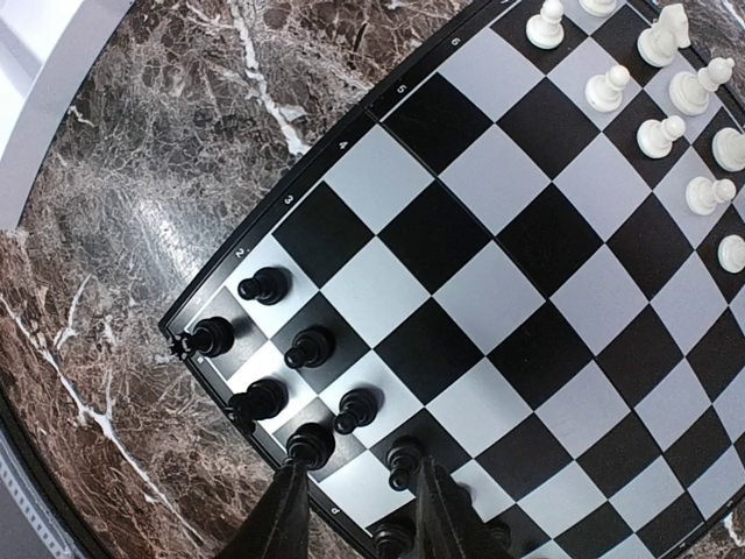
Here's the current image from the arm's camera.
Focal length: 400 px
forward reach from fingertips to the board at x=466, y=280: 7 cm
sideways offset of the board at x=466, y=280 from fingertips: 4 cm to the right
